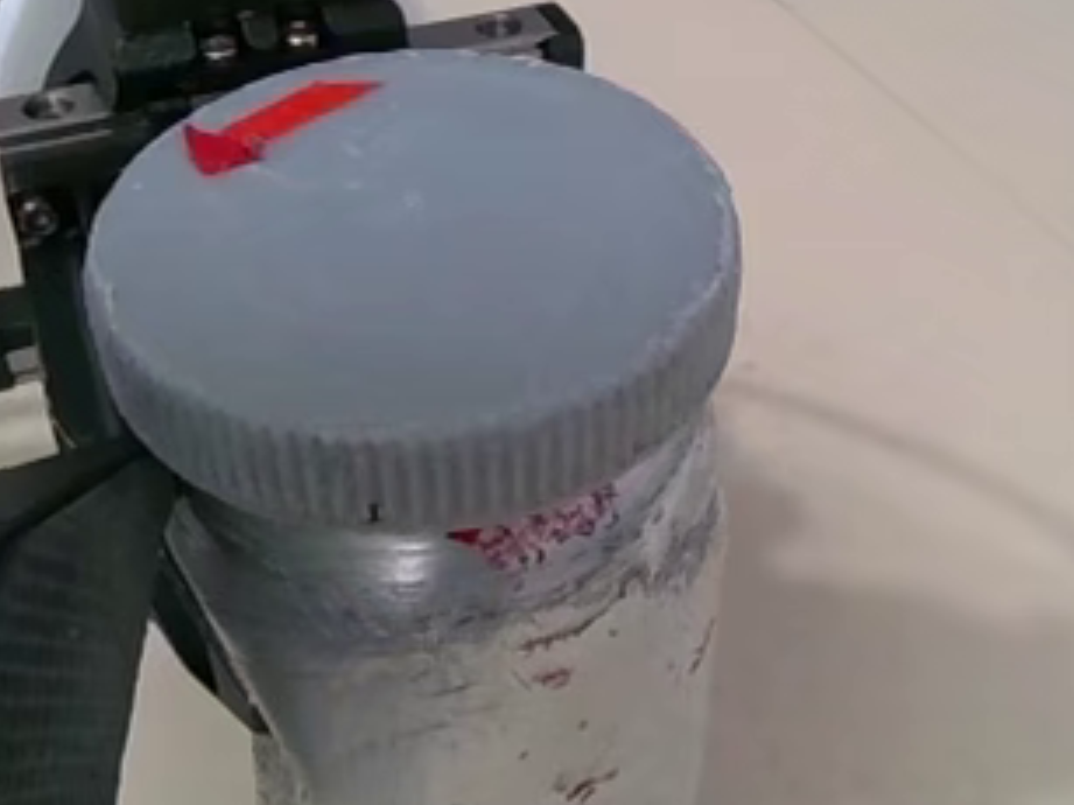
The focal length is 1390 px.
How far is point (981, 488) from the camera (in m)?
0.336
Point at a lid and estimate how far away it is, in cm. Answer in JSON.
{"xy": [414, 288], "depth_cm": 9.9}
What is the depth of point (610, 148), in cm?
11.2
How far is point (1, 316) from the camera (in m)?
0.178
